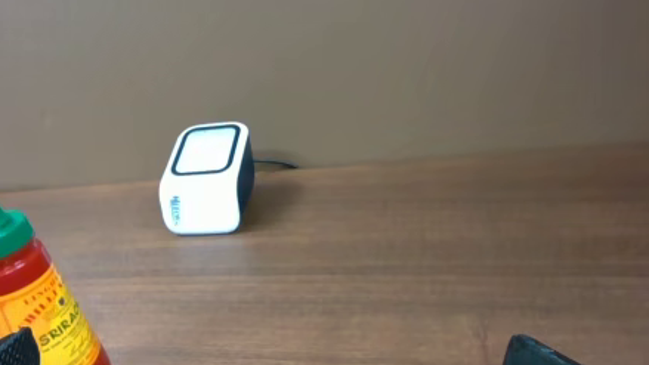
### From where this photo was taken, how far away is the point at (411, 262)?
43.4 cm

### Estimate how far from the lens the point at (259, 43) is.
57.2 cm

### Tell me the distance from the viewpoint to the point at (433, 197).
53.5 cm

